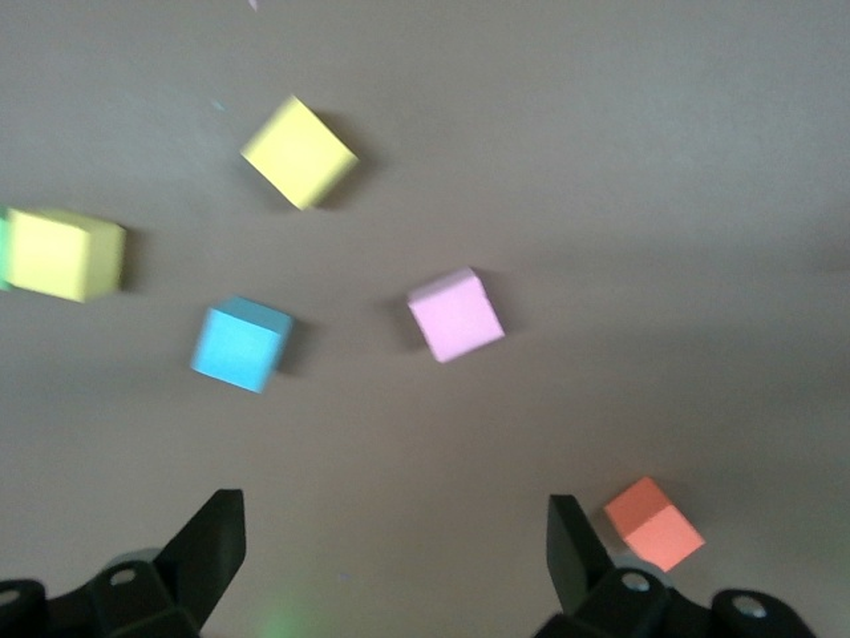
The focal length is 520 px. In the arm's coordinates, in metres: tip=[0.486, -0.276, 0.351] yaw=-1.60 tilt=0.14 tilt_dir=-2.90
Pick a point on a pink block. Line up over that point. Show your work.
Pink block: at (453, 311)
Where the gripper would land: (405, 306)
Gap right in the image ≈ 0.044 m
Gap up in the image ≈ 0.006 m
Image right, in the arm's axes = (cos(yaw), sin(yaw)) = (cos(-1.60), sin(-1.60)) = (-0.029, -1.000)
Image up, in the arm's axes = (-sin(yaw), cos(yaw)) = (1.000, -0.029)
Move = gap right × image right + gap up × image up = 0.044 × (-0.029, -1.000) + 0.006 × (1.000, -0.029) = (0.005, -0.044) m
Goal = tip + move = (0.486, -0.276) + (0.005, -0.044) = (0.491, -0.320) m
Distance to move = √(0.005² + (-0.044)²) = 0.044 m
Lined up to begin with (within 0.02 m)? 0.044 ≥ 0.02, so no
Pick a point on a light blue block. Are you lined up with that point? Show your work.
Light blue block: at (243, 332)
Where the gripper would land: (405, 306)
Gap right in the image ≈ -0.142 m
Gap up in the image ≈ -0.008 m
Image right, in the arm's axes = (cos(yaw), sin(yaw)) = (cos(-1.60), sin(-1.60)) = (-0.029, -1.000)
Image up, in the arm's axes = (-sin(yaw), cos(yaw)) = (1.000, -0.029)
Move = gap right × image right + gap up × image up = -0.142 × (-0.029, -1.000) + (-0.008) × (1.000, -0.029) = (-0.004, 0.142) m
Goal = tip + move = (0.486, -0.276) + (-0.004, 0.142) = (0.482, -0.134) m
Distance to move = √((-0.004)² + 0.142²) = 0.142 m
Lined up (within 0.02 m)? 0.142 ≥ 0.02, so no
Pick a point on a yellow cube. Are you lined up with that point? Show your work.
Yellow cube: at (296, 153)
Where the gripper would land: (405, 306)
Gap right in the image ≈ -0.084 m
Gap up in the image ≈ 0.142 m
Image right, in the arm's axes = (cos(yaw), sin(yaw)) = (cos(-1.60), sin(-1.60)) = (-0.029, -1.000)
Image up, in the arm's axes = (-sin(yaw), cos(yaw)) = (1.000, -0.029)
Move = gap right × image right + gap up × image up = -0.084 × (-0.029, -1.000) + 0.142 × (1.000, -0.029) = (0.144, 0.080) m
Goal = tip + move = (0.486, -0.276) + (0.144, 0.080) = (0.630, -0.196) m
Distance to move = √(0.144² + 0.080²) = 0.165 m
Lined up (within 0.02 m)? 0.165 ≥ 0.02, so no
